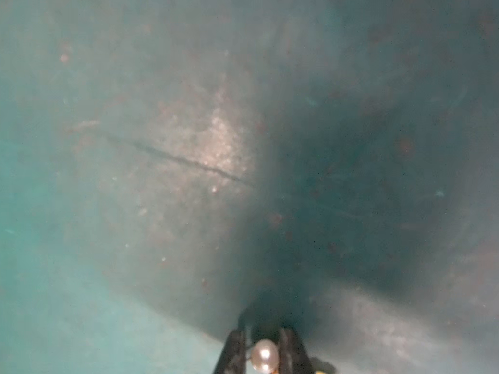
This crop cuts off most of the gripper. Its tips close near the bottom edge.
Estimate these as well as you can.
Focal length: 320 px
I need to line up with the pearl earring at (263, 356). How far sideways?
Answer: Right by 0.1 inches.
